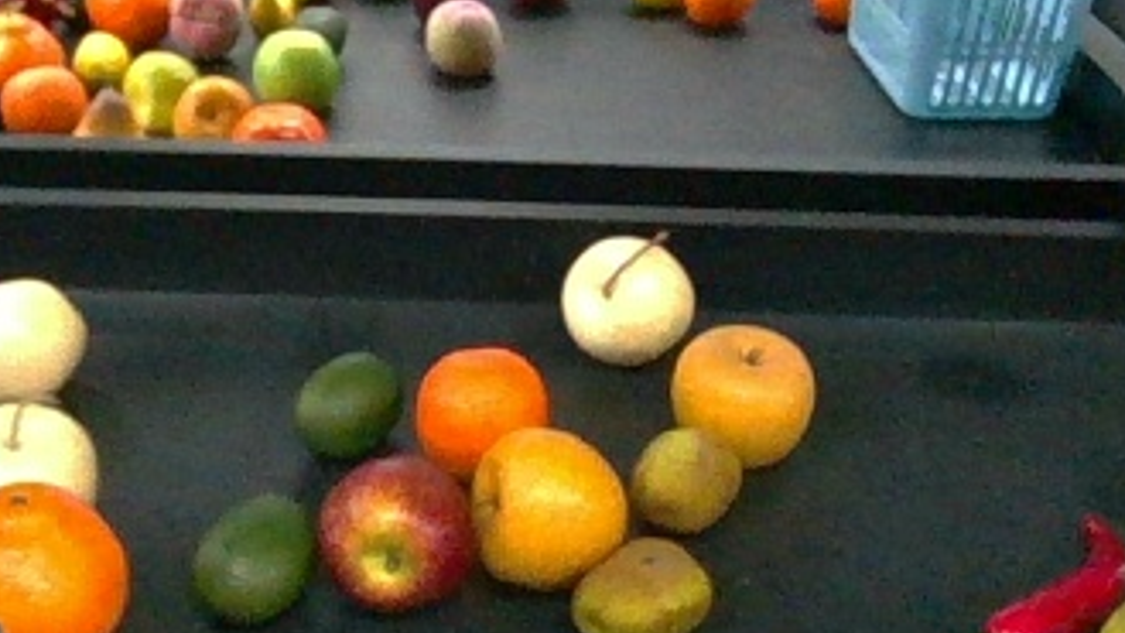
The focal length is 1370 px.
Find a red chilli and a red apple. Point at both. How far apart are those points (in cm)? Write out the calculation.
Red chilli: at (1061, 614), depth ≈ 68.7 cm
Red apple: at (398, 545), depth ≈ 69.1 cm
Offset across the image ≈ 33.8 cm
Depth offset = 69.1 - 68.7 = 0.4 cm
Distance = √(offset across the image² + depth offset²) = √(33.8² + 0.4²) = 33.8 cm
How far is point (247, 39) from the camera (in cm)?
153.6
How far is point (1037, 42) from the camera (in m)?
1.319
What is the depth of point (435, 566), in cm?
69.6
